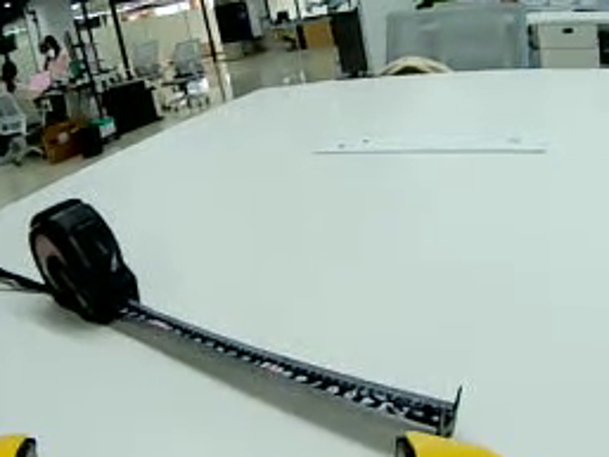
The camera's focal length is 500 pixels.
How far is pixel <86, 103> from me, looking through this camera in metres?
Answer: 4.70 m, roughly.
What's the camera depth reading for pixel <558, 27> in metres?
Answer: It's about 2.74 m away.
Depth estimate for pixel <550, 387>, please. Answer in metres.
Answer: 0.22 m, roughly.
